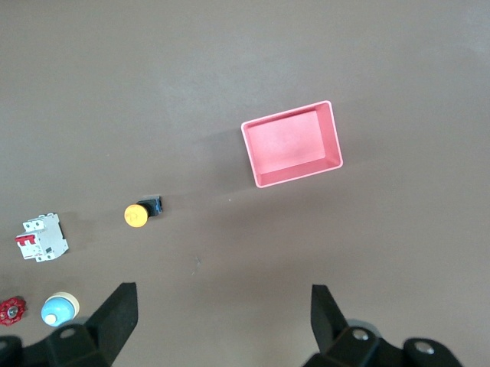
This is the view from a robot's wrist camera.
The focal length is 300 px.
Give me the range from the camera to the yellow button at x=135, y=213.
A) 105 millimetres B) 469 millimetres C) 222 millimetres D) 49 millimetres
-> B) 469 millimetres
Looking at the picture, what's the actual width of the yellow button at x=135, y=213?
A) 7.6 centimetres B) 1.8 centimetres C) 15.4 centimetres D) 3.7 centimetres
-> D) 3.7 centimetres
